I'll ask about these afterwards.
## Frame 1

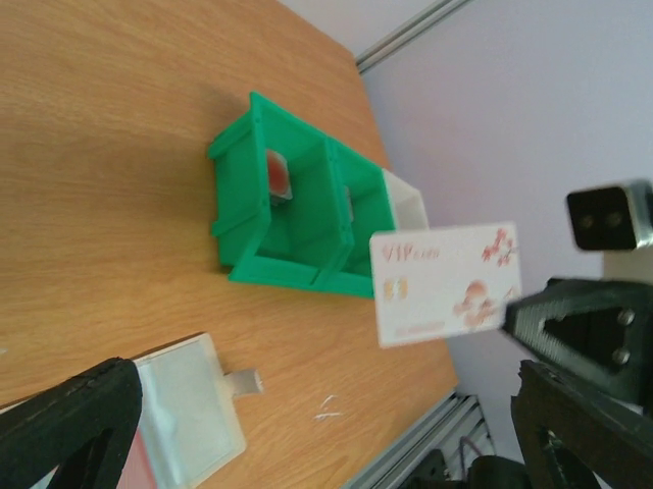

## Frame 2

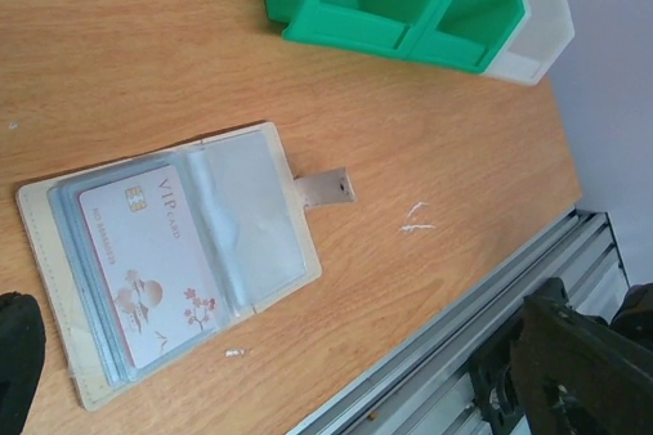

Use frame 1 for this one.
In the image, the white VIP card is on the right.
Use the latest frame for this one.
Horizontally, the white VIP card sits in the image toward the left.
